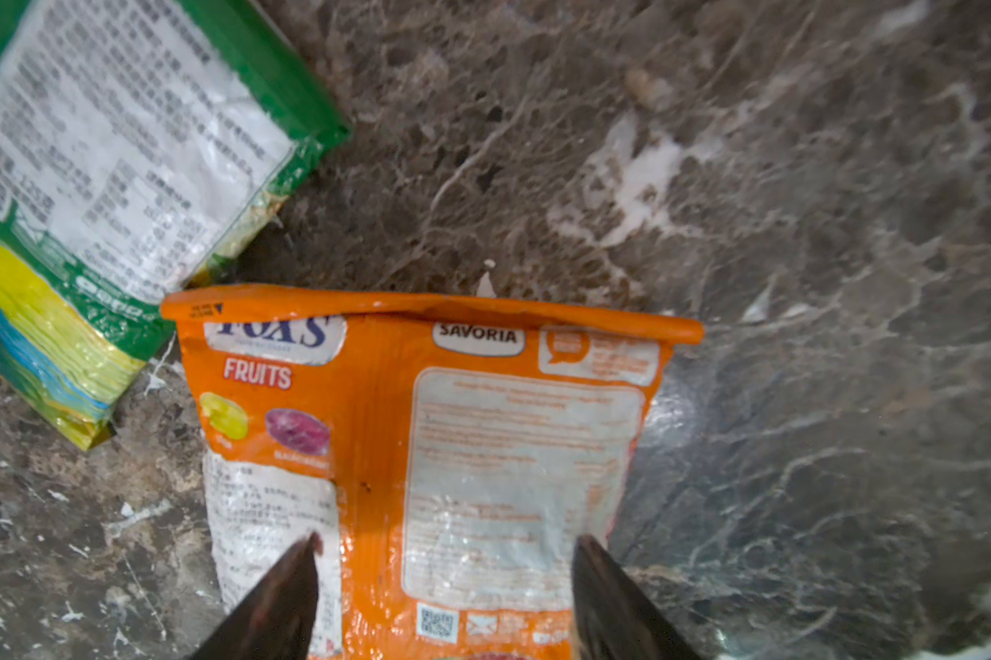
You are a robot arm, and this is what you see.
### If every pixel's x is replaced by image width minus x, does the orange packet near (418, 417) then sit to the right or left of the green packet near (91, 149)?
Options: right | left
left

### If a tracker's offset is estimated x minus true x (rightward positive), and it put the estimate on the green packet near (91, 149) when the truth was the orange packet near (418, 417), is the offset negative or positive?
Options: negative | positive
negative

